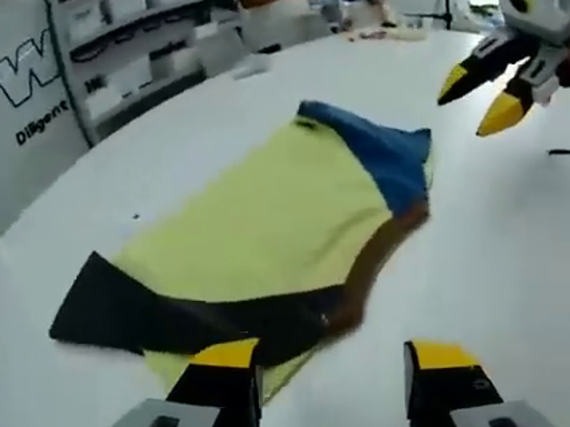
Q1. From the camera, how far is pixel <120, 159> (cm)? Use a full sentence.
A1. In camera coordinates, pixel <120, 159> has a depth of 55.0 cm.

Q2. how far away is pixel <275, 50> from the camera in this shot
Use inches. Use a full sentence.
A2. The z-distance from the camera to pixel <275, 50> is 49.1 in.

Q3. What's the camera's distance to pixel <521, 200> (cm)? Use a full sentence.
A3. In this image, the depth of pixel <521, 200> is roughly 21.3 cm.

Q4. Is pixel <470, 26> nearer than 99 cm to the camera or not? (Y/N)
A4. N.

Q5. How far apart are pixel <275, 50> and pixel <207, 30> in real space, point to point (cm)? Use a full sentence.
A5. The segment joining pixel <275, 50> and pixel <207, 30> has a length of 112.6 cm.

